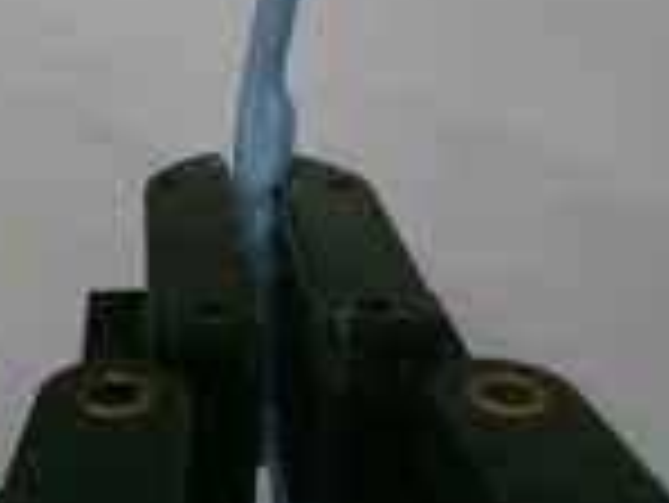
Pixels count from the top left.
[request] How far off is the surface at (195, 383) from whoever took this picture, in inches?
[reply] From the viewpoint of this photo, the surface at (195, 383) is 3.0 inches away.
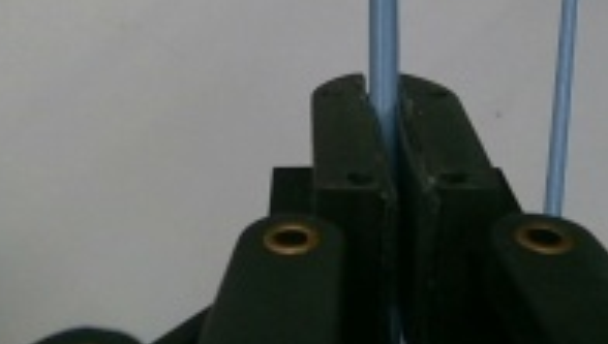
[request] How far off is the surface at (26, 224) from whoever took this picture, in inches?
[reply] From the viewpoint of this photo, the surface at (26, 224) is 12.8 inches away.
